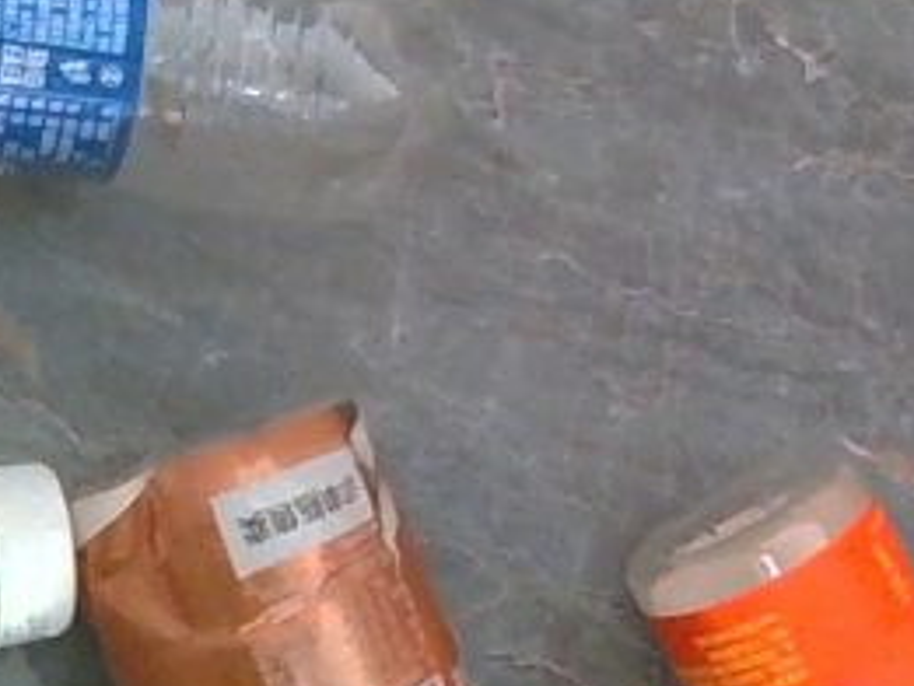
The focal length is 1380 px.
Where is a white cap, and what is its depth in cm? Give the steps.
Position in the image: (22, 575)
Edge pixels: (6, 467), (27, 641)
Apparent size = √((27 − 6)² + (641 − 467)²) = 175 px
True size ≈ 2.8 cm
Distance = focal length × true size / apparent size = 1380 × 2.8 / 175 = 22.1 cm
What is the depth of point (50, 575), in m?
0.222
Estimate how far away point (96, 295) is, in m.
0.286
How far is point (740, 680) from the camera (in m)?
0.290
